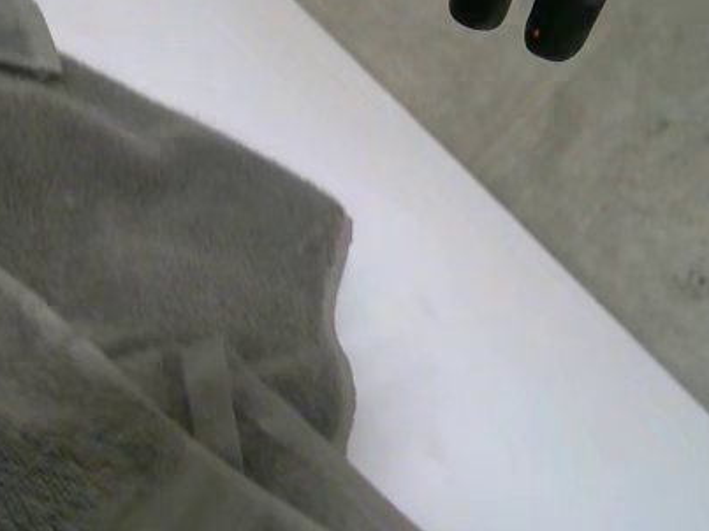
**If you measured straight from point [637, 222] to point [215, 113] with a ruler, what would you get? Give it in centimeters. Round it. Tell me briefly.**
Looks like 39 centimeters.

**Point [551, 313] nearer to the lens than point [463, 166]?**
Yep.

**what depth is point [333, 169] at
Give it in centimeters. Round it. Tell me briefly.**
Estimated at 56 centimeters.

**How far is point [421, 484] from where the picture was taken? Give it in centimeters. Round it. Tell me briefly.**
I'd estimate 37 centimeters.

